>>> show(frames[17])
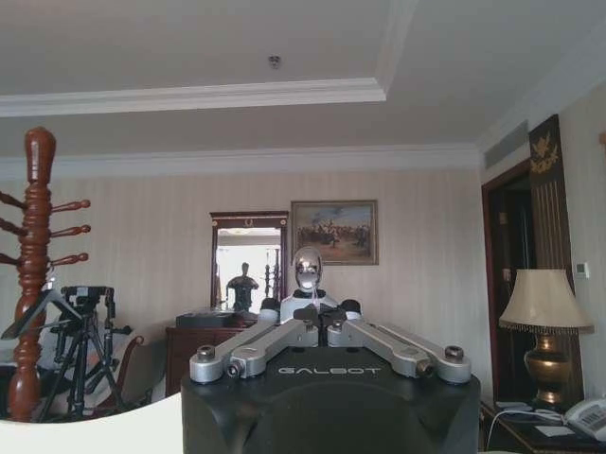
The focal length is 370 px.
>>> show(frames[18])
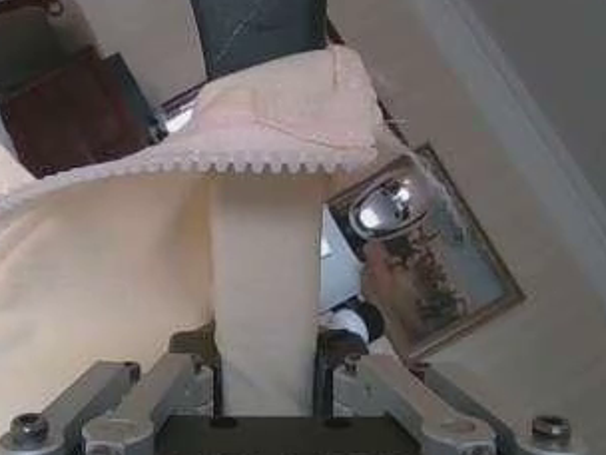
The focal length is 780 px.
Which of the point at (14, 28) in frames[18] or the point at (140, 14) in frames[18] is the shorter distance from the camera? the point at (14, 28) in frames[18]
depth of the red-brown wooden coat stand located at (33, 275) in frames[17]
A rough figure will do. 1.2 metres
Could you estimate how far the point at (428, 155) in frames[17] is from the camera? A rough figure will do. 3.5 metres
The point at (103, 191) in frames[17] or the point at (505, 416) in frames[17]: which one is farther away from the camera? the point at (103, 191) in frames[17]
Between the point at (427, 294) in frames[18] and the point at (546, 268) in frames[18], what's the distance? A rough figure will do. 0.5 metres
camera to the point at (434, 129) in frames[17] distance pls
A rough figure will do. 3.1 metres
